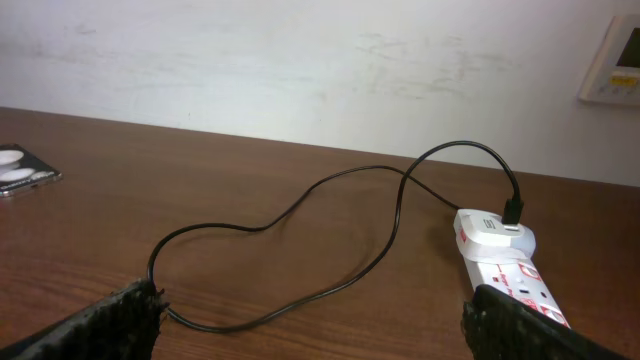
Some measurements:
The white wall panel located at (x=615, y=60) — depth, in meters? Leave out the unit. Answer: 0.500
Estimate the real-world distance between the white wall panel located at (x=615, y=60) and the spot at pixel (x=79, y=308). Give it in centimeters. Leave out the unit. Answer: 76.9
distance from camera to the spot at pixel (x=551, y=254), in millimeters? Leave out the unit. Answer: 399
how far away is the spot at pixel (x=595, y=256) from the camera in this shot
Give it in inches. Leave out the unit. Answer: 15.8
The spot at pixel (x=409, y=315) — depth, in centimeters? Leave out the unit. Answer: 30.5
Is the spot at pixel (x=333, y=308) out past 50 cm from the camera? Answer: no
